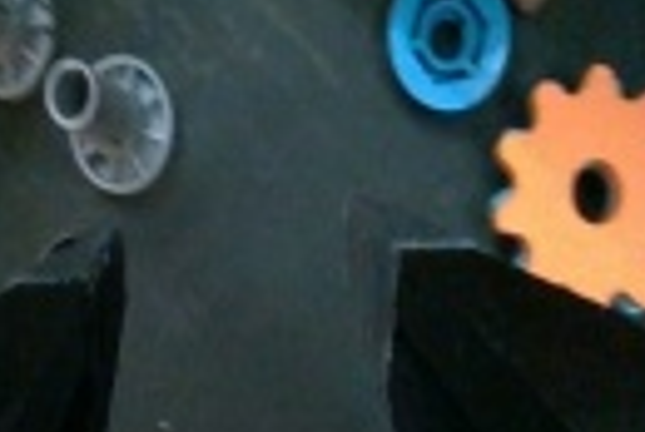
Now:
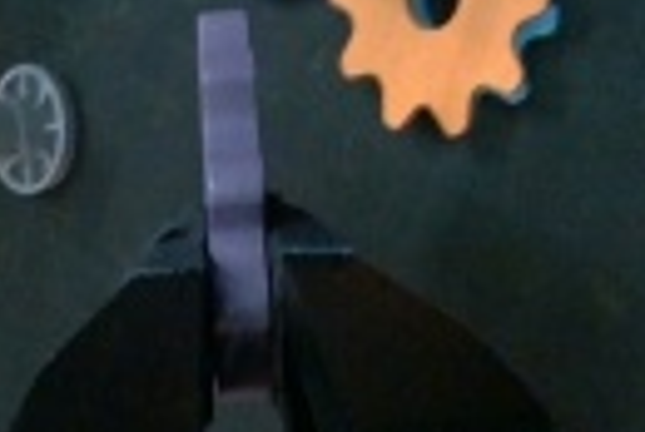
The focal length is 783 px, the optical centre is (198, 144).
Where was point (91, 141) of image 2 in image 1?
[184, 167]
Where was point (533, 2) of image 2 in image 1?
out of view
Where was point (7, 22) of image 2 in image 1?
[114, 3]
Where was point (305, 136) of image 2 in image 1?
hidden
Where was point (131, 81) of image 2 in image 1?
[245, 128]
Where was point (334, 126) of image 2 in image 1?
hidden
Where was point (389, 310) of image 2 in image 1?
on the gripper
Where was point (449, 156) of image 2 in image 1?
hidden
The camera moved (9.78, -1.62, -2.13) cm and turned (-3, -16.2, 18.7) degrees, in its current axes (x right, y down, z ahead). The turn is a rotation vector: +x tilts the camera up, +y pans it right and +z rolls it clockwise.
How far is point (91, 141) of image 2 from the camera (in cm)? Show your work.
Match in image 1: (184, 167)
Lens distortion: small
With the camera's turn undone = (184, 167) rotated by (3, 16.2, -18.7) degrees = (408, 93)
Disparity in x = 408 − 91 = 317 px
Pixels from centre = 408 − 198 = 210 px
Depth = (focal length × move right − pixels from centre × move ahead) ÷ disparity = (783 × 9.78 − 210 × (-2.13)) ÷ 317 = (7657.74 − (-447.3)) ÷ 317 = 8105.04 ÷ 317 = 25.6 cm
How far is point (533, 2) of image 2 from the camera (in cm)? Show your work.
Match in image 1: out of view, so can't triangulate
Estimated depth ≈ 18.0 cm
